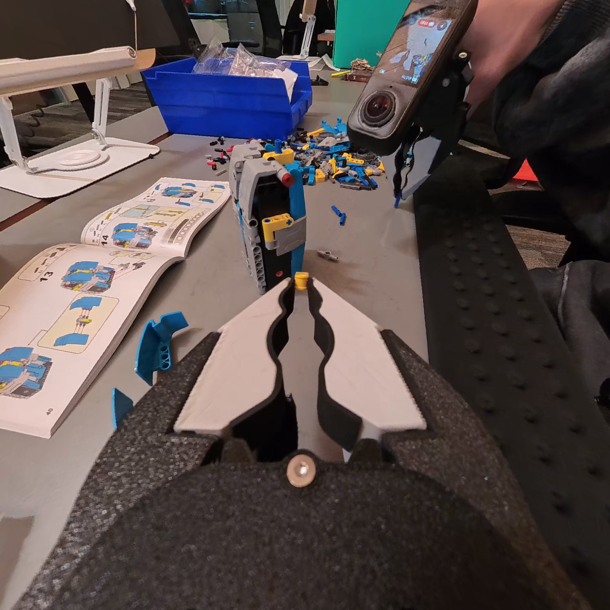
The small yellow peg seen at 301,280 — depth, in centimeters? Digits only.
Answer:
14.0
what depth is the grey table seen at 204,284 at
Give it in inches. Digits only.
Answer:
10.2
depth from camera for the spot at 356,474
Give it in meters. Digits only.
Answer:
0.051
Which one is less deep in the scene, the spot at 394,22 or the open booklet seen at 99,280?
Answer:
open booklet seen at 99,280
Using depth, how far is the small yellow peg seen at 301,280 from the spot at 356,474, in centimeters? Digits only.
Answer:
10.2
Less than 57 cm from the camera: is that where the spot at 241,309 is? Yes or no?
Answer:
Yes
